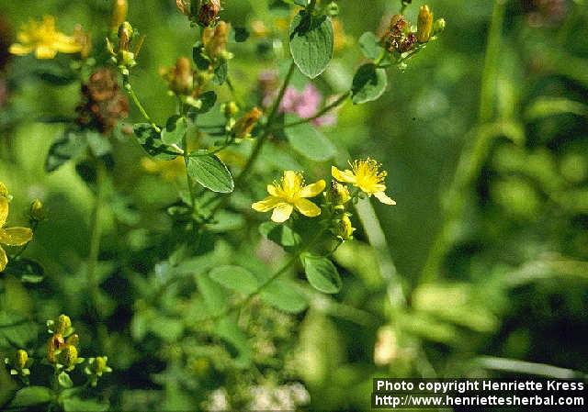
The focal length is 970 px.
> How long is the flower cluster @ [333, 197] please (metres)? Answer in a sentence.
The actual length of the flower cluster @ [333, 197] is close to 0.041 metres.
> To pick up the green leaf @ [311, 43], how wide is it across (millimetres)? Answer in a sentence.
The breadth of the green leaf @ [311, 43] is about 13 millimetres.
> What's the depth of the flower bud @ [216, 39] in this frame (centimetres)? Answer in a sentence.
Measured from the camera, the flower bud @ [216, 39] is 27.7 centimetres away.
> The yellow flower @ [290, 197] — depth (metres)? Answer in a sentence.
Looking through the camera, the yellow flower @ [290, 197] is about 0.304 metres away.
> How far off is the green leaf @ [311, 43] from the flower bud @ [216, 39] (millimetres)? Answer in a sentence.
The flower bud @ [216, 39] and the green leaf @ [311, 43] sit about 30 millimetres from each other.
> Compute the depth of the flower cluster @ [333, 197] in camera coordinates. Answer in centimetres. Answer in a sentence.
The distance from the camera to the flower cluster @ [333, 197] is 29.1 centimetres.
